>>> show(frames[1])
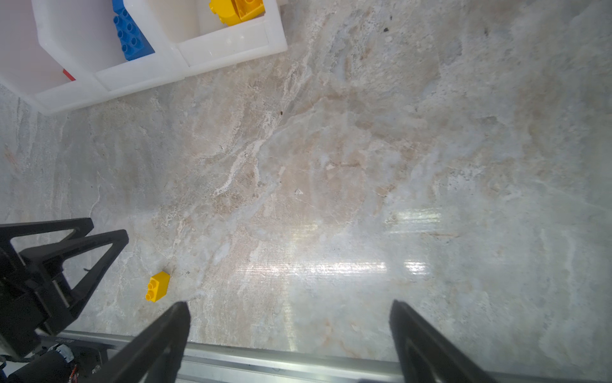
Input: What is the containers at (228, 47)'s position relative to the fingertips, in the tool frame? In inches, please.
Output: To land the fingertips on the containers at (228, 47), translate the gripper 2.3 inches left, 4.4 inches up and 7.3 inches forward.
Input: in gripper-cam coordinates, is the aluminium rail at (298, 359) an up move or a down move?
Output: To point right at the aluminium rail at (298, 359), the image-frame shift for the gripper is down.
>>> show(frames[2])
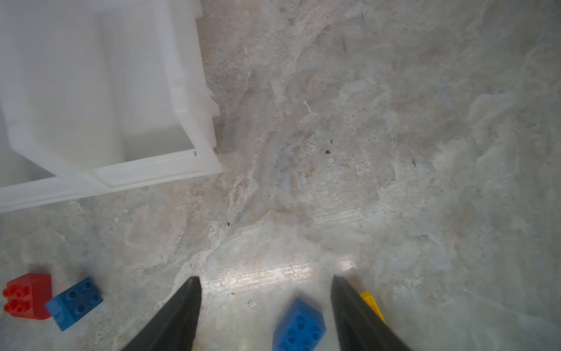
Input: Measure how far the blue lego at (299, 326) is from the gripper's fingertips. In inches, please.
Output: The blue lego at (299, 326) lies roughly 5.0 inches from the fingertips.
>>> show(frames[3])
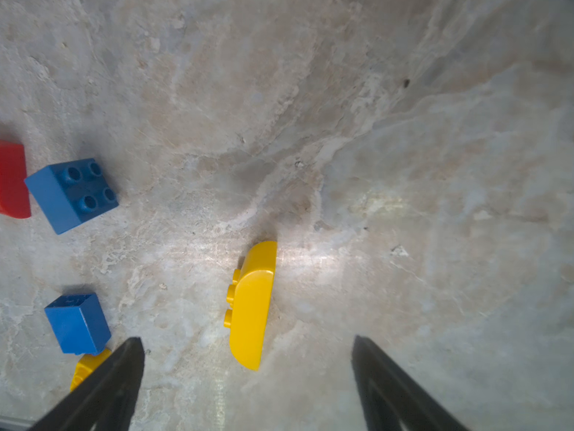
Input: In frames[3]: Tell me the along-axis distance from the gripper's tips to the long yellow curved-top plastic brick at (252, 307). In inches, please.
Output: The approach-axis offset between the TCP and the long yellow curved-top plastic brick at (252, 307) is 1.3 inches.
